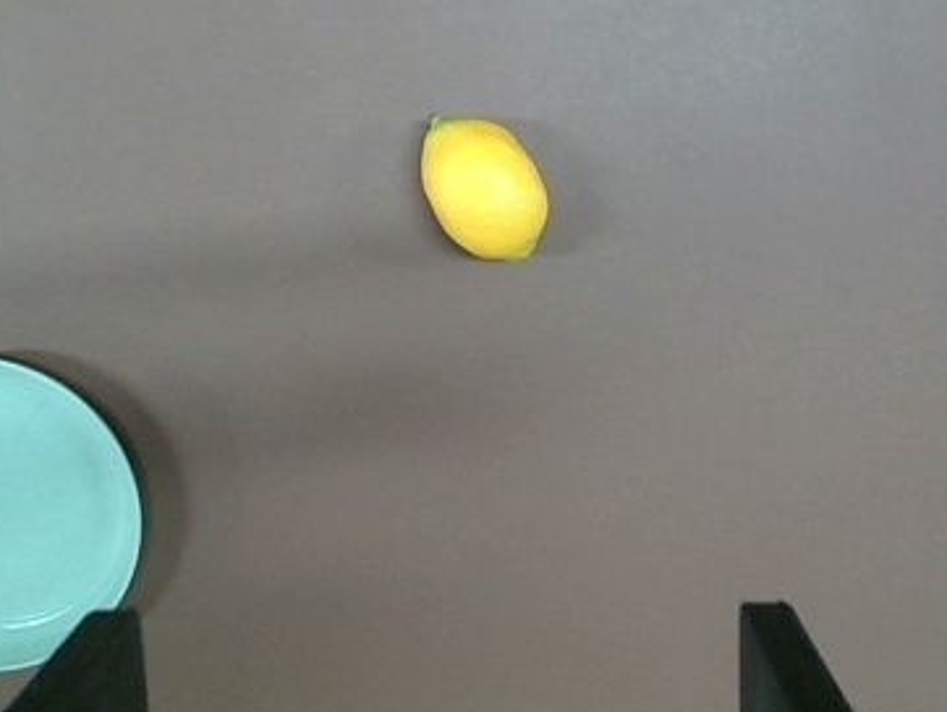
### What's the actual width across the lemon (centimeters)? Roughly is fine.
~7 cm

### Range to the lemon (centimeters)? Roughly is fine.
~54 cm

